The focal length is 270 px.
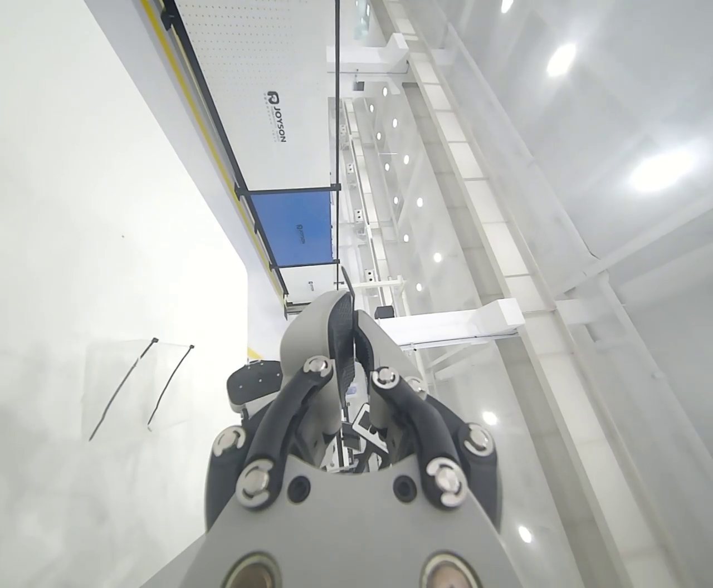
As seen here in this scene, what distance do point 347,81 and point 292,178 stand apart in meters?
3.81

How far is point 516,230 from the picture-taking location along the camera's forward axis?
307.7 centimetres

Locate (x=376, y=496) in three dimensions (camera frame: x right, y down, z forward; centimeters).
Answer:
(0.6, 4.3, 5.8)

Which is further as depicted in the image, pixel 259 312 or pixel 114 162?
pixel 259 312

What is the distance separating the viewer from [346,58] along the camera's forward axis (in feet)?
13.67

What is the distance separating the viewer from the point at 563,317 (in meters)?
2.58

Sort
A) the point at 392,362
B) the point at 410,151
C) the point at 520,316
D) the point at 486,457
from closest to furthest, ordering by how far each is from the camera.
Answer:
the point at 486,457, the point at 392,362, the point at 520,316, the point at 410,151

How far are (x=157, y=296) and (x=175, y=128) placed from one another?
1788mm

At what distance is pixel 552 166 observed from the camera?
8.409ft

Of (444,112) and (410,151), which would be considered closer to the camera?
(444,112)

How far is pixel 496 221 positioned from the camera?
125.76 inches

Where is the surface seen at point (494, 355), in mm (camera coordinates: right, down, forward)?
(1986, 617, 3483)

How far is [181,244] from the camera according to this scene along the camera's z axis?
1.377 ft

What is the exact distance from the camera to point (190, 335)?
16.92 inches

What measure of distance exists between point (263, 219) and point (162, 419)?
2.72 metres

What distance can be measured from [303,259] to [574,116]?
3134mm

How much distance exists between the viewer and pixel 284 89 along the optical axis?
1727 millimetres

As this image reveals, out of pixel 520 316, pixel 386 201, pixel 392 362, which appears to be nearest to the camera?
pixel 392 362

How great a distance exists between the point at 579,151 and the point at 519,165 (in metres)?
0.74

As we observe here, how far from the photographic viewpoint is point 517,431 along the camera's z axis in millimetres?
3143

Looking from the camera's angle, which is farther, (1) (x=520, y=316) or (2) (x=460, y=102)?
(2) (x=460, y=102)

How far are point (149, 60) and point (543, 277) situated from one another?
3773 millimetres

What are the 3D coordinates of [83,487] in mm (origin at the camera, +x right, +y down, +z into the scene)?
(-241, 159, 214)
